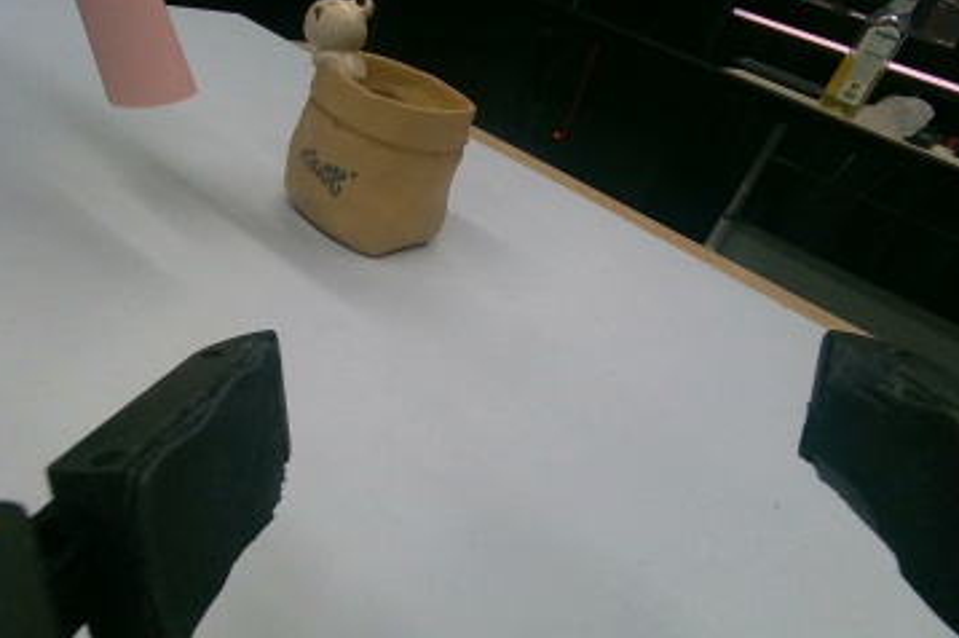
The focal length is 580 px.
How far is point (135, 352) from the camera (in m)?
0.189
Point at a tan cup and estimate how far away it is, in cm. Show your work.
Pixel: (381, 132)
Edges: (295, 129), (450, 181)
Size in pixels = sqrt((450 - 295)**2 + (181 - 129)**2) = 163 px
Physical size ~ 7.8 cm
Distance from the camera = focal length * physical size / size in pixels = 580 * 7.8 / 163 = 27.8 cm
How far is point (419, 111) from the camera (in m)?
0.249
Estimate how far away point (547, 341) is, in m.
0.273
